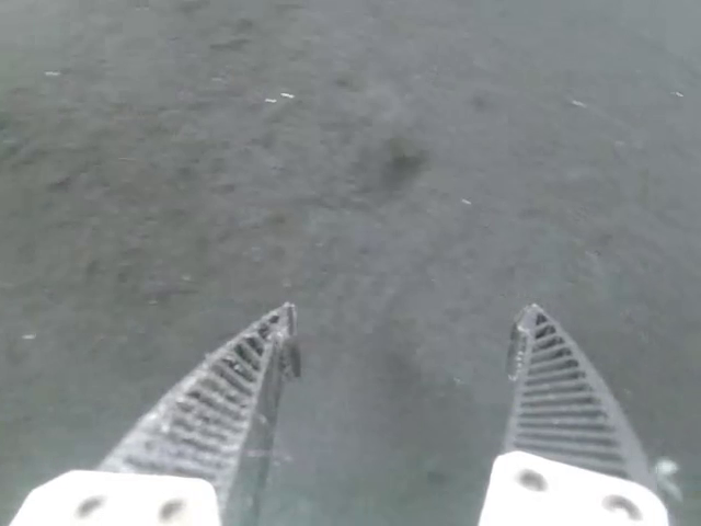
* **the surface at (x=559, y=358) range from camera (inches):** 4
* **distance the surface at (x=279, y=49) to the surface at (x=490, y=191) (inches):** 4
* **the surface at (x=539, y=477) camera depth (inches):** 3
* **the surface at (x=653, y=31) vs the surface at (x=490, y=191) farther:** surface at (x=653, y=31)
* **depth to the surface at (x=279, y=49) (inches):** 8
